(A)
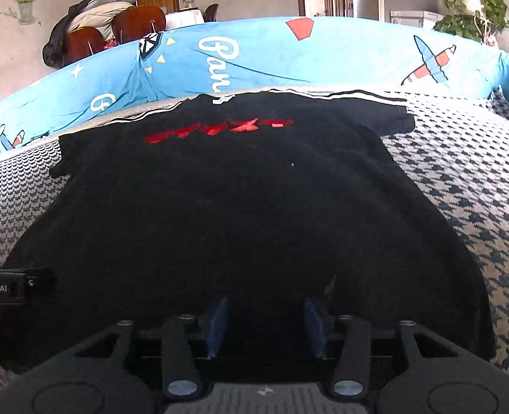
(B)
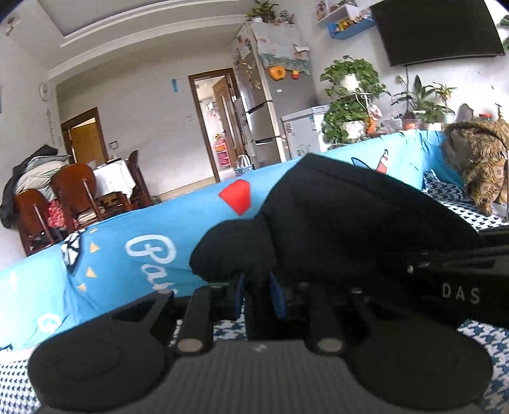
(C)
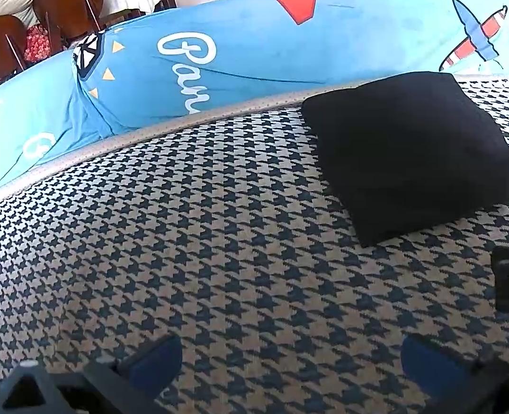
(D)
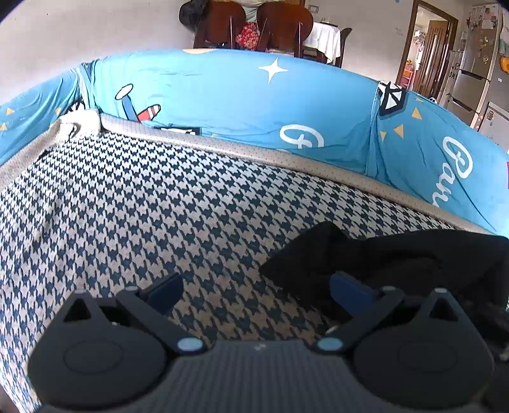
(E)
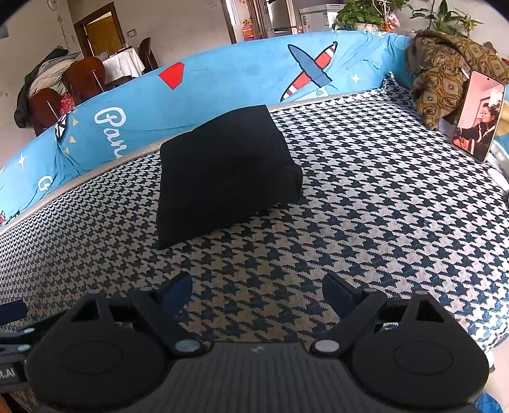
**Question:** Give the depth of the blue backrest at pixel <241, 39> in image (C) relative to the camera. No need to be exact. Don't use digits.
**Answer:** forty-nine centimetres

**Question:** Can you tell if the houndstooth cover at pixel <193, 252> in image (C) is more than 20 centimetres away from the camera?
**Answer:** yes

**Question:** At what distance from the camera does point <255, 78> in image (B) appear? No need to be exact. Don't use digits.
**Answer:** two hundred seven centimetres

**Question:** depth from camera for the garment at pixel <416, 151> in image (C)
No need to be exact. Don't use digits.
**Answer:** thirty-one centimetres

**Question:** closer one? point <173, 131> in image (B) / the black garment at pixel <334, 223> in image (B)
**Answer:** the black garment at pixel <334, 223> in image (B)

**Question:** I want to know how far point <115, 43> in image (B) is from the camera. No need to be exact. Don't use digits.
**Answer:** one hundred ninety-eight centimetres

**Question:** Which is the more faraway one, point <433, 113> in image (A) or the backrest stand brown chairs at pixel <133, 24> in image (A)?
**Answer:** the backrest stand brown chairs at pixel <133, 24> in image (A)

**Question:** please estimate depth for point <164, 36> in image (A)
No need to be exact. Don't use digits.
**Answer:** fifty-two centimetres

